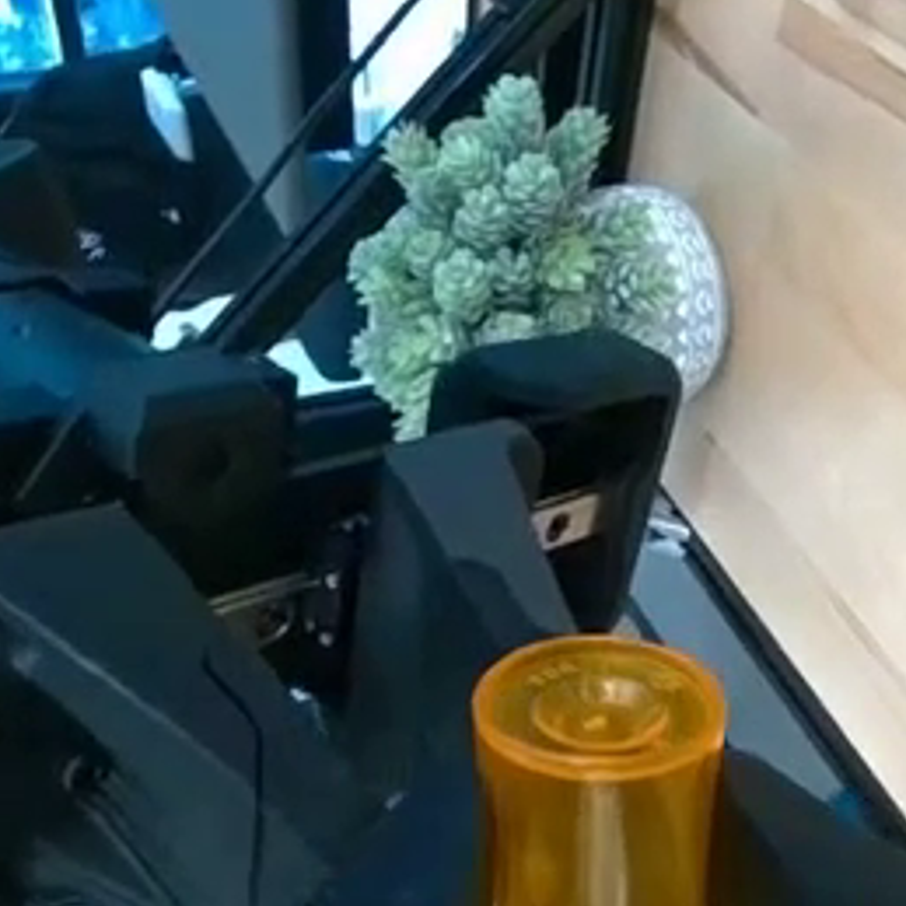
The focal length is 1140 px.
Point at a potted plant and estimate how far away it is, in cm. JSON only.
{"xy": [515, 253], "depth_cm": 40.4}
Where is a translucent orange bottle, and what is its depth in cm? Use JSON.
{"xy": [599, 711], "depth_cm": 9.9}
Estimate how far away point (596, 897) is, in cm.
9.3
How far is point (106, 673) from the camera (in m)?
0.107
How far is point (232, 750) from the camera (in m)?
0.106
